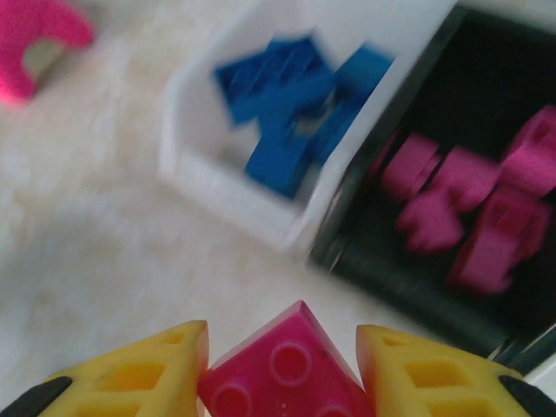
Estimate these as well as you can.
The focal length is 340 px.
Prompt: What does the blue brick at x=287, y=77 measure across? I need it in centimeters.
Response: approx. 3.5 cm

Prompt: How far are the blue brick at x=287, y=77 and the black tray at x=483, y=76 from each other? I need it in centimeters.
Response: approx. 13.5 cm

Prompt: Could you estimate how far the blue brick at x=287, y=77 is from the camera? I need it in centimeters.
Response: approx. 18.6 cm

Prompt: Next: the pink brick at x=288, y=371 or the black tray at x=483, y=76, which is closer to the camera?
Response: the pink brick

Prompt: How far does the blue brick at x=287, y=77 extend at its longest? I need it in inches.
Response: approx. 2.3 in

